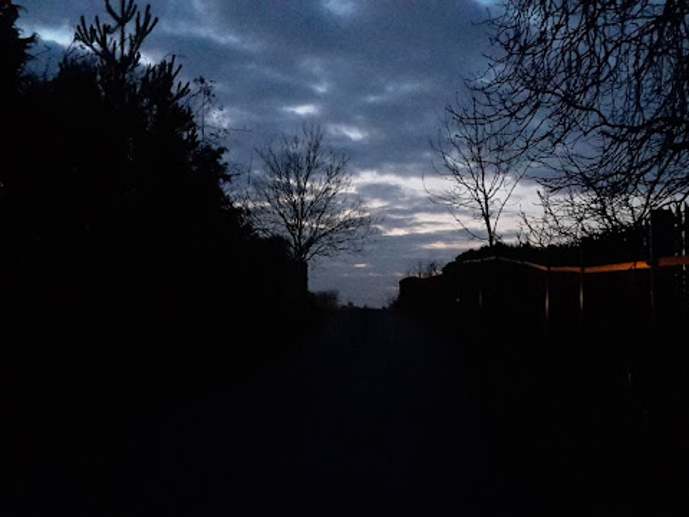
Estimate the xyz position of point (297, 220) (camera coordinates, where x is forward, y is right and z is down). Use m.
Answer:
(37.11, -2.35, -1.93)

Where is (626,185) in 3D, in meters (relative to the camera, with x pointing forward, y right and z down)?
(6.35, 2.49, -0.64)

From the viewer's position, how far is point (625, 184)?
634cm

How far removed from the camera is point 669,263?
18.2 ft

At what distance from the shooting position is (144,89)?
15.4 meters

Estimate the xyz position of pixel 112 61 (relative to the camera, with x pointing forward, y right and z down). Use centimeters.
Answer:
(1655, -517, -441)

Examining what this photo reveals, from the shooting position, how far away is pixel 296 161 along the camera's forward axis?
3701 centimetres

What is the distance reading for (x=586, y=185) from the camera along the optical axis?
679 centimetres

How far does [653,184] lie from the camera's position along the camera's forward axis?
6.19 m

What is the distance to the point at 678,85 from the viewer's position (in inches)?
223

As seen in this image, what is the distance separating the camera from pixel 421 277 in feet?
82.4

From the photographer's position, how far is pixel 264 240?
59.8 feet
